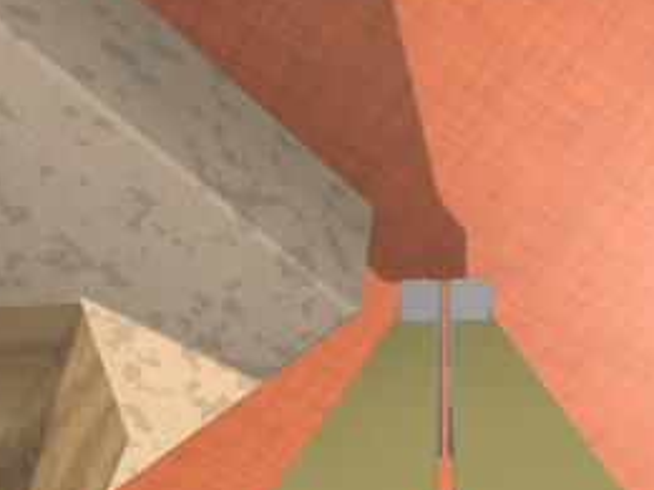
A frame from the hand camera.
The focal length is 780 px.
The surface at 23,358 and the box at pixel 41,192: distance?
About 2.0 centimeters
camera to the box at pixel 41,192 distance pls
About 10.2 centimeters
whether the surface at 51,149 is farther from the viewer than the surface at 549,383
No
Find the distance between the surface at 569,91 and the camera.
About 11.4 centimeters
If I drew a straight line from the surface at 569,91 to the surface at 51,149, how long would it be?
About 7.2 centimeters
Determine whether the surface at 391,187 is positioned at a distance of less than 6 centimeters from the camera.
No
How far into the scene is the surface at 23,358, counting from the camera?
About 10.3 centimeters
